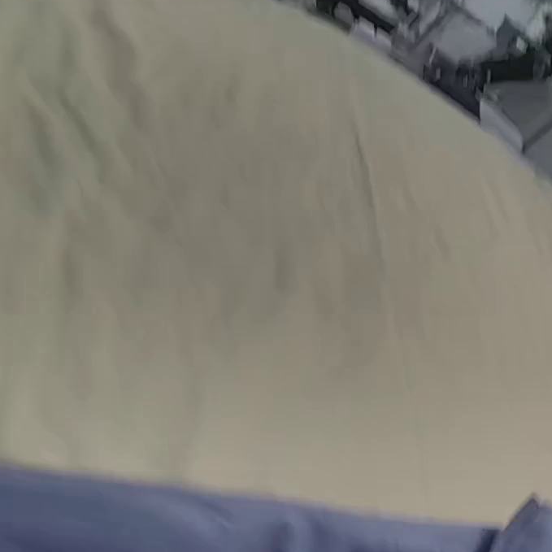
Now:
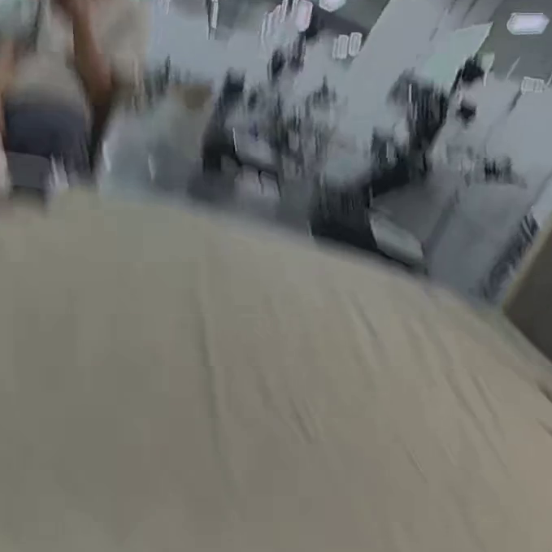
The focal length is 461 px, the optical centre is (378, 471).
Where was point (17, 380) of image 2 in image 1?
[180, 110]
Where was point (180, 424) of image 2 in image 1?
[339, 201]
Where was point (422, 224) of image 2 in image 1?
[528, 122]
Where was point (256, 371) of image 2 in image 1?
[403, 184]
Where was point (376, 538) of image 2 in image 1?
[495, 367]
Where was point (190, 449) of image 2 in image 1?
[348, 225]
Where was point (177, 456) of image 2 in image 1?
[337, 226]
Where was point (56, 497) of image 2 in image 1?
[220, 221]
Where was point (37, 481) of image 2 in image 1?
[201, 201]
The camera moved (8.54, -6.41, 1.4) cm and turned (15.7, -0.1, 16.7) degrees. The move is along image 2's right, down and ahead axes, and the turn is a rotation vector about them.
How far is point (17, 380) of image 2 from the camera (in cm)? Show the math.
In image 1: (180, 110)
Lens distortion: too large to triangulate
Estimated depth ≈ 29.4 cm
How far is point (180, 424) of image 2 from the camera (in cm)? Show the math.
In image 1: (339, 201)
Lens distortion: too large to triangulate
Estimated depth ≈ 35.6 cm
